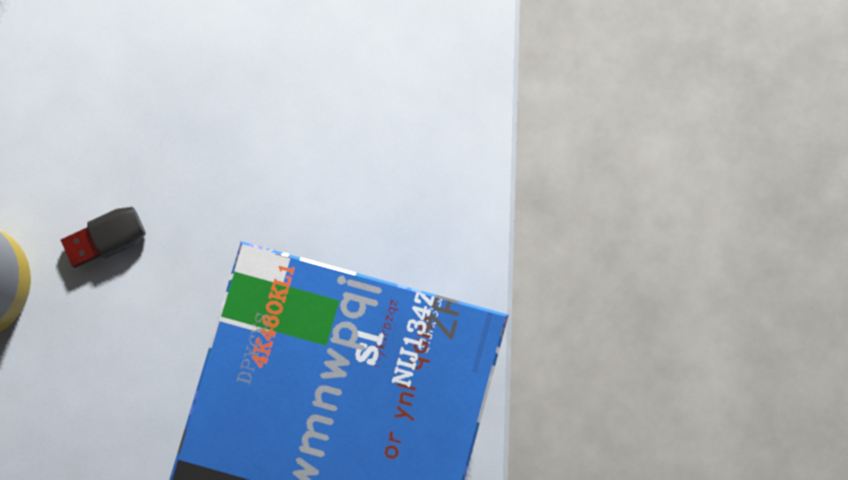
Question: Tell me the distance from the viewpoint to the plug at (104, 236). In centimetres, please. Answer in JSON.
Answer: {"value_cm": 49.6}

Question: Is pixel (25, 296) or is pixel (821, 81) the farther one from the camera? Answer in JSON.
Answer: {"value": "pixel (821, 81)"}

Question: the depth at pixel (533, 92)? In centimetres, please. Answer in JSON.
Answer: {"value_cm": 117.6}

Question: Depth reading at pixel (410, 400)? In centimetres, please. Answer in JSON.
Answer: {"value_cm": 31.4}

Question: Compute the depth of pixel (505, 418) in camera coordinates. In centimetres, please. Answer in JSON.
Answer: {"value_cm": 49.6}

Question: What depth would a depth sensor at the camera report for pixel (162, 445)? In centimetres, please. Answer in JSON.
Answer: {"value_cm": 49.4}

